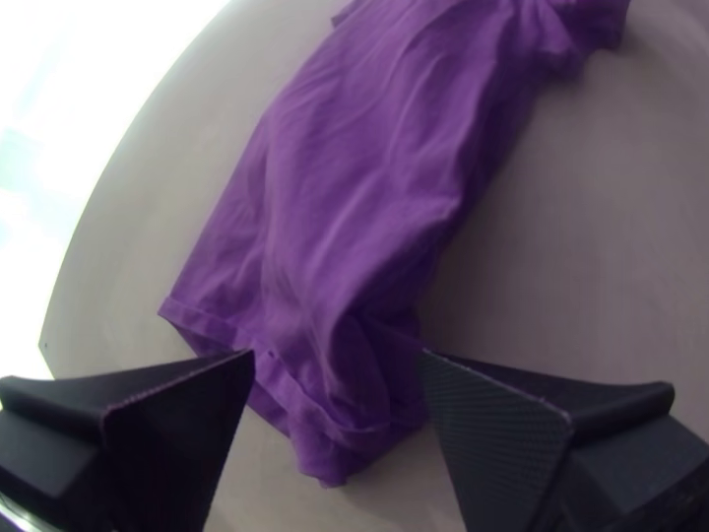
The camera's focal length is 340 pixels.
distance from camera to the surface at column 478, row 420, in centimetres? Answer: Maybe 7.2cm.
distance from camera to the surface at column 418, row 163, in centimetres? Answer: Maybe 17.3cm.
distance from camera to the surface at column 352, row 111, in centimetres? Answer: Maybe 20.6cm.
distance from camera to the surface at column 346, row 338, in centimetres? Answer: Maybe 15.0cm.
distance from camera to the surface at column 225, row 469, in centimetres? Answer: Maybe 22.7cm.
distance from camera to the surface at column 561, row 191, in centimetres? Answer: Maybe 20.2cm.
